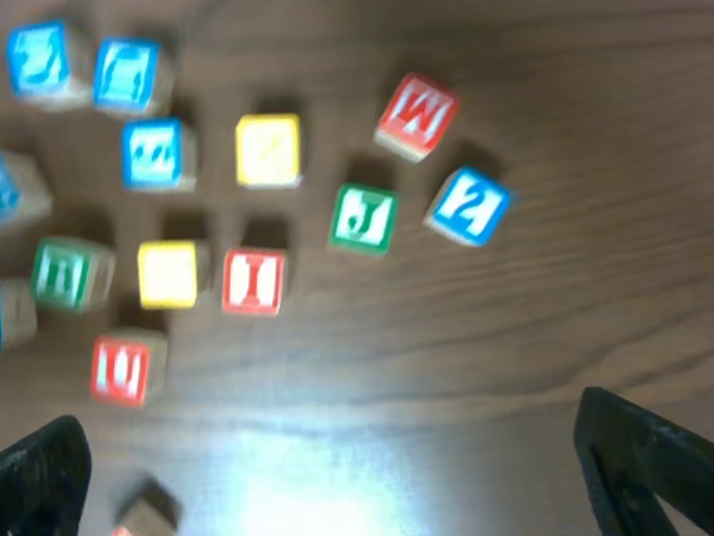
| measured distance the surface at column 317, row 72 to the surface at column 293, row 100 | 0.8 inches |
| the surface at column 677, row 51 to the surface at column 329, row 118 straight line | 7.5 inches |
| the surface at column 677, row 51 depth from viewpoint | 10.7 inches |
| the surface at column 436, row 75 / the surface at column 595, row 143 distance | 3.7 inches |
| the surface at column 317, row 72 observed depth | 10.6 inches |
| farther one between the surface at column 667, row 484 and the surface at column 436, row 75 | the surface at column 436, row 75 |
